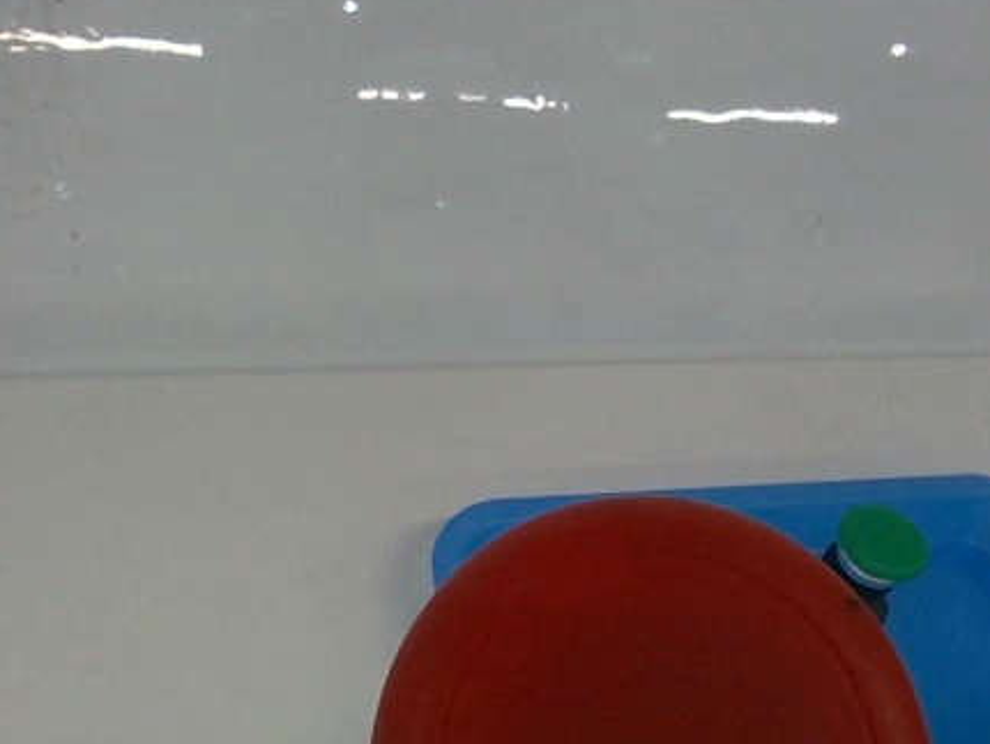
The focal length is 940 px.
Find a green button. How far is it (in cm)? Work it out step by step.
Position in the image: (880, 535)
Edge pixels: (841, 529), (926, 557)
Size in the image = √((926 − 841)² + (557 − 529)²) = 89 px
Actual size ≈ 3.7 cm
Depth = focal length × actual size / size in the image = 940 × 3.7 / 89 = 39.1 cm
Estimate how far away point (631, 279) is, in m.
0.56
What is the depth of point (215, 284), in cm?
49.8
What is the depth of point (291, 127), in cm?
47.0
